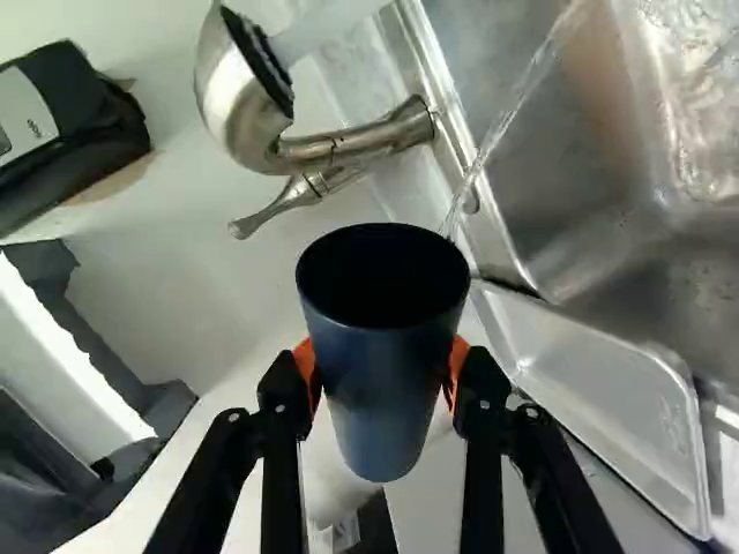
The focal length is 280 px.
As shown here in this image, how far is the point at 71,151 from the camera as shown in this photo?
30.2cm

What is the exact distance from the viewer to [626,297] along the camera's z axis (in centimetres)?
27.9

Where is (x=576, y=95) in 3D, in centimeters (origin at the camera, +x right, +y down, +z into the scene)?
(21.5, -21.2, 29.7)

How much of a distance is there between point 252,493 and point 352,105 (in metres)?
0.71

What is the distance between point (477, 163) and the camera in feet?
1.03

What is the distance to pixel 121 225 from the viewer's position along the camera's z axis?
393mm

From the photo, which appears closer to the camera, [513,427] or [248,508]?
[513,427]

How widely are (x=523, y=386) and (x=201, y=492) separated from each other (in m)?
0.52

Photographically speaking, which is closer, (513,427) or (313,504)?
(513,427)

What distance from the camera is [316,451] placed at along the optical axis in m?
0.54

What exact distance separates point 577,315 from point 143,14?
62.7cm

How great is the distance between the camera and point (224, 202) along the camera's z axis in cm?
41.0

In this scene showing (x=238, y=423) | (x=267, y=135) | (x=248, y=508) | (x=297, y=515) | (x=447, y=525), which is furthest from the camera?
(x=248, y=508)

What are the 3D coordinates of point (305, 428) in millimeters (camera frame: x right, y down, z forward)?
(-37, 69, 137)

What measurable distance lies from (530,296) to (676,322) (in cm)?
13.2

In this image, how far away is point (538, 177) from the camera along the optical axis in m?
0.32

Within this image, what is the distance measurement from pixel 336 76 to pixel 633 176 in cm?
39.5

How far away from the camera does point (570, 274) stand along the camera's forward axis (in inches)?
12.80

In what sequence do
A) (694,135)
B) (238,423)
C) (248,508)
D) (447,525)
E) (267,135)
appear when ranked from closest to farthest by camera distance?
(238,423) → (267,135) → (694,135) → (447,525) → (248,508)

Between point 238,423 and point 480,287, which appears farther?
point 480,287

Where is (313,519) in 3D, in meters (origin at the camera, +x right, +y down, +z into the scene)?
(-0.142, 0.492, 0.582)

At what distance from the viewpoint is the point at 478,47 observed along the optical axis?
277 mm

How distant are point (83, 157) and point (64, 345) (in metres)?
0.23
